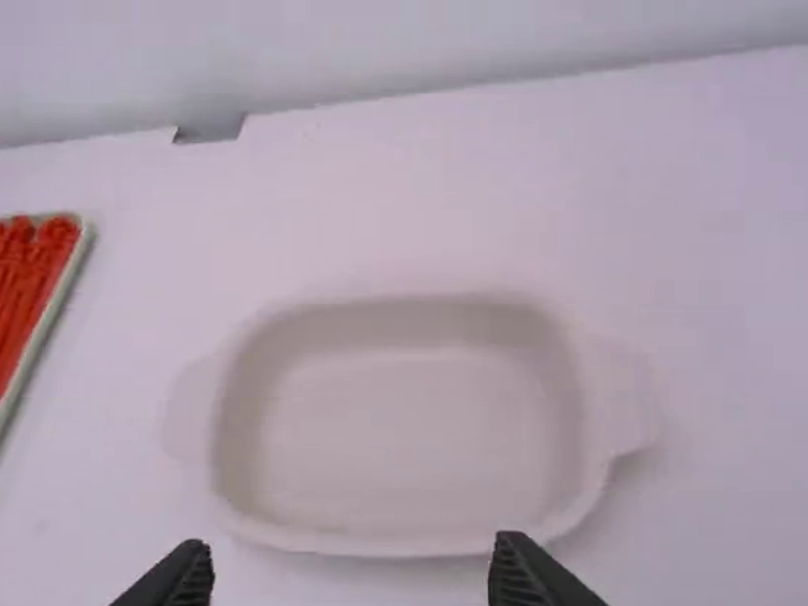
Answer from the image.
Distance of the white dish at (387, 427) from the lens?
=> The camera is 32 centimeters from the white dish at (387, 427).
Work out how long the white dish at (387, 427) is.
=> I'd put the white dish at (387, 427) at 24 centimeters.
